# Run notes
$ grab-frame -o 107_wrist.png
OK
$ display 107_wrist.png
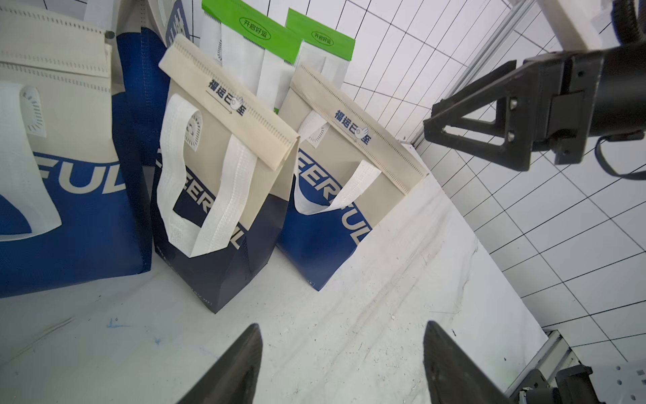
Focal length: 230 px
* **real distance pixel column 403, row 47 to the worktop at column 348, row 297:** 623 millimeters
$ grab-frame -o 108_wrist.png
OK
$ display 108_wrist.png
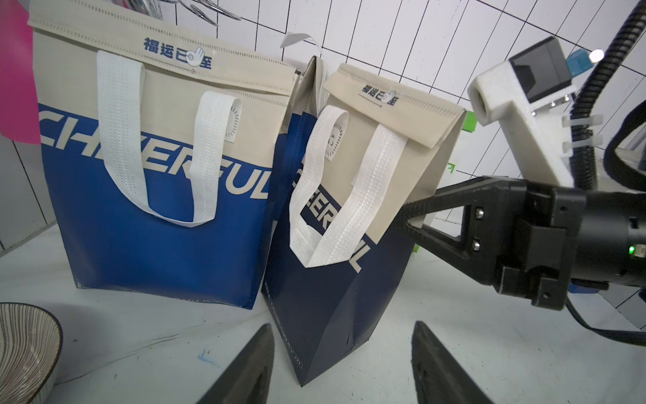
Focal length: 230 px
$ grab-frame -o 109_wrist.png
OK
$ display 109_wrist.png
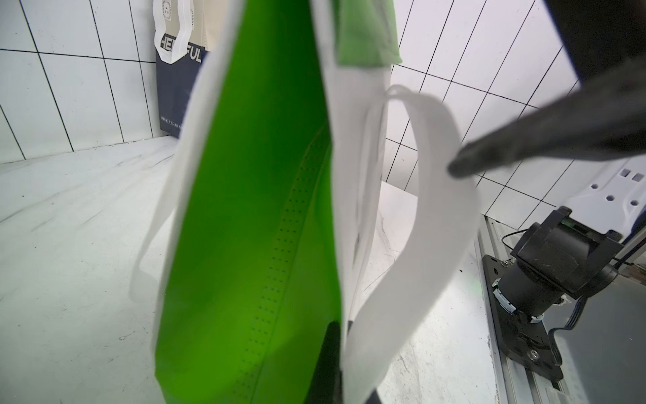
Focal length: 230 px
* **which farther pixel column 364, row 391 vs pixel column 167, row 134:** pixel column 167, row 134
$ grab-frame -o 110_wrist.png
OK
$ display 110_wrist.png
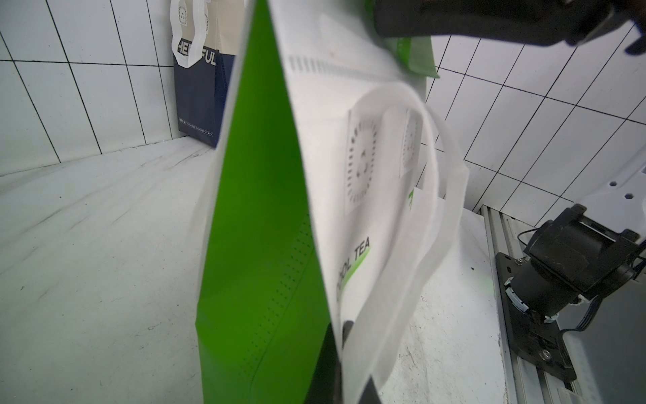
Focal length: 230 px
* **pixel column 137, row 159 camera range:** 430 millimeters
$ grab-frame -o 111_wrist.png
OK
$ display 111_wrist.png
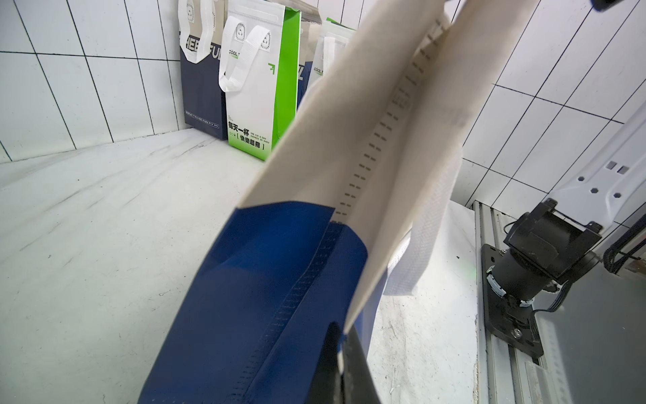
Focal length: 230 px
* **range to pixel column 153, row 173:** 405 millimeters
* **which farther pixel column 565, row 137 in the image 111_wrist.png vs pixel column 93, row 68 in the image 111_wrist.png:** pixel column 565, row 137 in the image 111_wrist.png
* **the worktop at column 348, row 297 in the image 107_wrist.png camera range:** 409 millimeters
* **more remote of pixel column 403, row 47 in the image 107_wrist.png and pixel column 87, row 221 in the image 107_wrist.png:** pixel column 403, row 47 in the image 107_wrist.png
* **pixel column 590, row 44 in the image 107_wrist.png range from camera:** 147 millimeters
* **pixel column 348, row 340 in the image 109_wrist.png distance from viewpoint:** 75 millimeters
